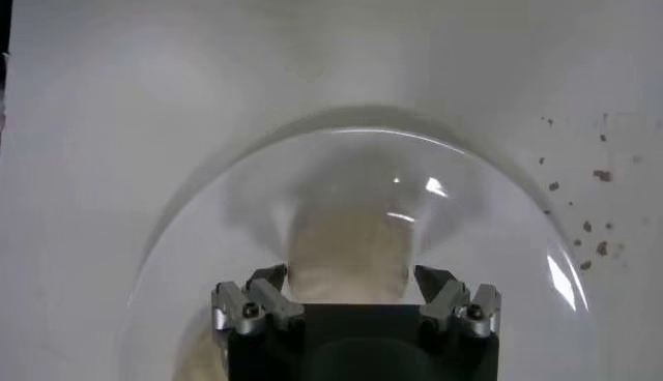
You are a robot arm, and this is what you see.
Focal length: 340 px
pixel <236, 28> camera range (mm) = 255
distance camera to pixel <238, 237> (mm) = 233
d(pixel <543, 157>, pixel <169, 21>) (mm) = 300
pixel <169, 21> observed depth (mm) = 253
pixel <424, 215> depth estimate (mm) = 242
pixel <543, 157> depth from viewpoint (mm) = 262
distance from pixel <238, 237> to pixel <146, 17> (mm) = 178
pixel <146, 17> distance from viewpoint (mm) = 252
